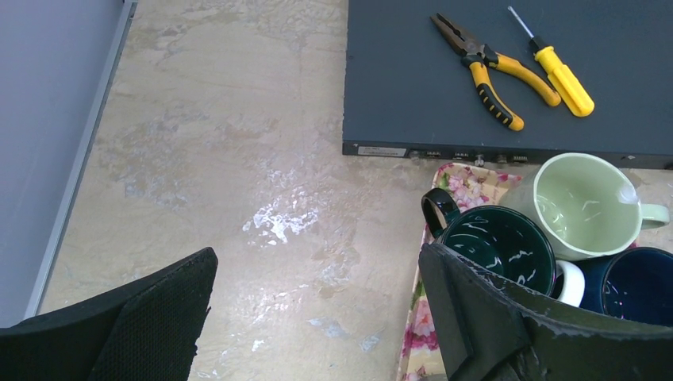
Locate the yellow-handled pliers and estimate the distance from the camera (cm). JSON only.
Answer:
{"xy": [484, 67], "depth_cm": 35.1}

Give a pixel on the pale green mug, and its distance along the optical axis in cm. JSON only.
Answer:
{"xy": [583, 206], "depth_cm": 31.6}

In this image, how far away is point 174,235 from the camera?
355 millimetres

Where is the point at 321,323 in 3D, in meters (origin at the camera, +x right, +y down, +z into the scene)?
(-0.020, 0.126, 0.331)

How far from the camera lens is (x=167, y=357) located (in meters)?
0.103

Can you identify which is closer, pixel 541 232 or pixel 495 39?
pixel 541 232

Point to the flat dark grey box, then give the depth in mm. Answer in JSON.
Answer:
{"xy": [397, 79], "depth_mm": 361}

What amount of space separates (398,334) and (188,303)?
25.7 centimetres

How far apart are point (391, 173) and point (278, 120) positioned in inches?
5.69

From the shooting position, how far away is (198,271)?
12.6 centimetres

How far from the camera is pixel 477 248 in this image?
0.327 metres

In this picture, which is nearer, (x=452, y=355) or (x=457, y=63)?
(x=452, y=355)

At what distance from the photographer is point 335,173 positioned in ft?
1.236

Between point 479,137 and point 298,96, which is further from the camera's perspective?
point 298,96

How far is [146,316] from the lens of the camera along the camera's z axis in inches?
3.58

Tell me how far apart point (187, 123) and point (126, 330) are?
1.166 feet

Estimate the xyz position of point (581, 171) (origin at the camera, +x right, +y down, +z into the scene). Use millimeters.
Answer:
(211, -20, 298)

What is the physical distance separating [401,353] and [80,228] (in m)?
0.353

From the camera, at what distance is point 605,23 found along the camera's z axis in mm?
385

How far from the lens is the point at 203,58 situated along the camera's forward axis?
0.421m
